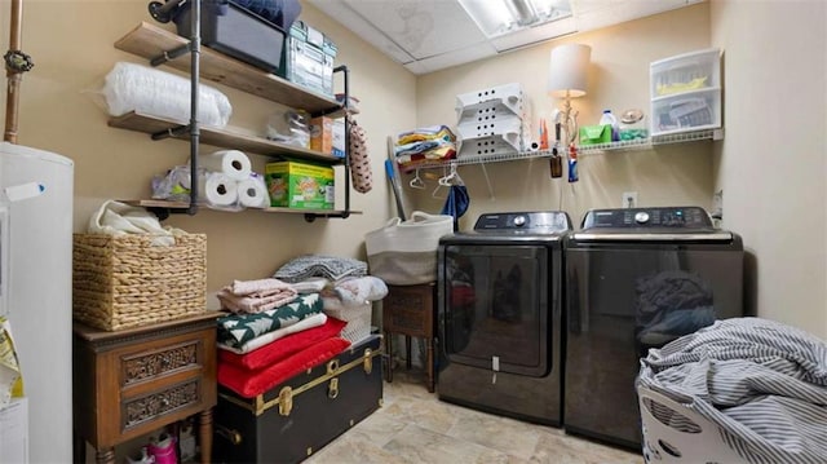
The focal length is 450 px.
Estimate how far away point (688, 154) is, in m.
2.216
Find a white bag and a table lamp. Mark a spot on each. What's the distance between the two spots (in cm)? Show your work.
White bag: pixel (407, 248), depth ≈ 223.8 cm
Table lamp: pixel (569, 82), depth ≈ 234.4 cm
Gap in the image plane ≈ 121.2 cm
Depth gap = 234.4 - 223.8 = 10.6 cm
Straight-line distance = sqrt(gap in the image plane^2 + depth gap^2) = sqrt(121.2^2 + 10.6^2) = 121.7 cm
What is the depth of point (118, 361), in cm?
127.7
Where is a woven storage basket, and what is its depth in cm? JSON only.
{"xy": [137, 279], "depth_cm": 131.1}
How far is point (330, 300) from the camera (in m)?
1.873
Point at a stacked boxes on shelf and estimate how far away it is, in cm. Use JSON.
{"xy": [686, 92], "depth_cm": 198.0}
